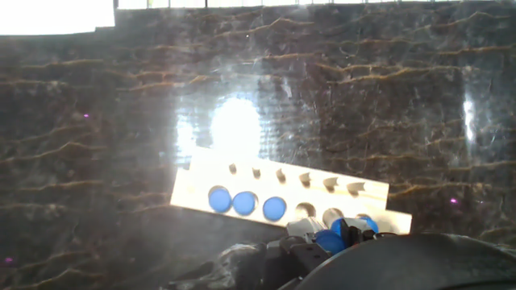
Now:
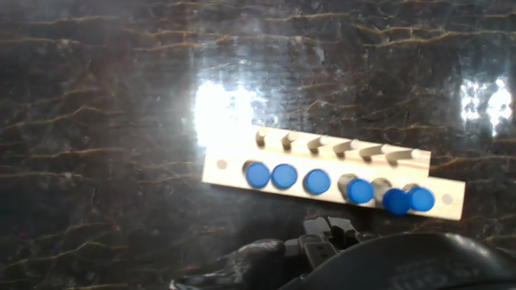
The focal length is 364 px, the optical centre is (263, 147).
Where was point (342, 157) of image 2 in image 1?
[307, 185]
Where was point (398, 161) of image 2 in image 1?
[358, 191]
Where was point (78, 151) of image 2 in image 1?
[63, 184]
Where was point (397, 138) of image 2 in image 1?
[359, 167]
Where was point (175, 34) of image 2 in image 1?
[155, 74]
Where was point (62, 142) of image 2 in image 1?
[48, 175]
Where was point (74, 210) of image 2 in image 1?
[57, 239]
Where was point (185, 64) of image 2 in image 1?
[163, 101]
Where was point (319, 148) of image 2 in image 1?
[286, 177]
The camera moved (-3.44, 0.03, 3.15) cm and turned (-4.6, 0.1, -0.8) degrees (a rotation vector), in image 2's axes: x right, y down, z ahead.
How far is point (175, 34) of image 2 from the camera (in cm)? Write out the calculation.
Match in image 1: (155, 74)
Lens distortion: small
Without the rotation = (155, 74) rotated by (4.6, -0.1, 0.8) degrees = (153, 41)
Parallax in x = 153 − 175 = -22 px
Pixels from centre = 153 − 263 = -110 px
Depth = (focal length × move right − pixels from centre × move ahead) ÷ parallax = (364 × (-3.44) − (-110) × 3.15) ÷ (-22) = (-1252.16 − (-346.5)) ÷ (-22) = -905.66 ÷ (-22) = 41.2 cm
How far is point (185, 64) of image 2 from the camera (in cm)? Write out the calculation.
Match in image 1: (163, 101)
Lens distortion: small
Without the rotation = (163, 101) rotated by (4.6, -0.1, 0.8) degrees = (162, 69)
Parallax in x = 162 − 185 = -23 px
Pixels from centre = 162 − 263 = -101 px
Depth = (focal length × move right − pixels from centre × move ahead) ÷ parallax = (364 × (-3.44) − (-101) × 3.15) ÷ (-23) = (-1252.16 − (-318.15)) ÷ (-23) = -934.01 ÷ (-23) = 40.6 cm
